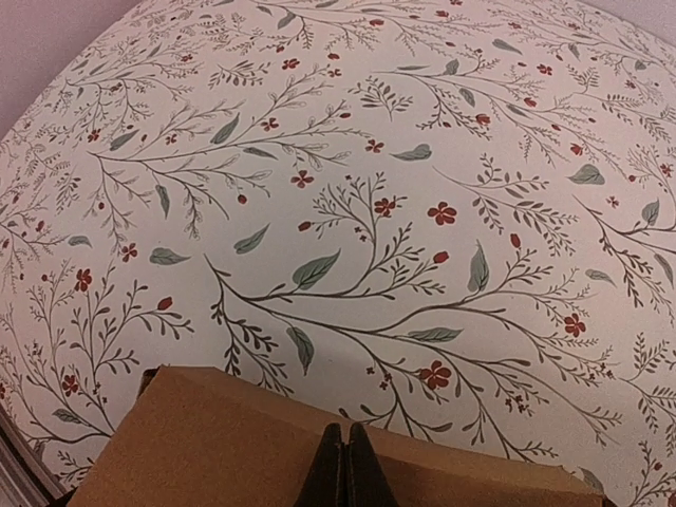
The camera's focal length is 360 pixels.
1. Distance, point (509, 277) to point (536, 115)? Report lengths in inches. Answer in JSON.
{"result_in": 5.7}
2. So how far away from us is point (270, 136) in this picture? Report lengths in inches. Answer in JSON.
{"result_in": 10.0}
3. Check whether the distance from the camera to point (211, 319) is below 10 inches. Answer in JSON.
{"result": true}
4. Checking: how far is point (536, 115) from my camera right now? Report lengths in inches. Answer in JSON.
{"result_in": 9.5}
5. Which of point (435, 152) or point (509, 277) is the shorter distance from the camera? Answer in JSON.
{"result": "point (509, 277)"}
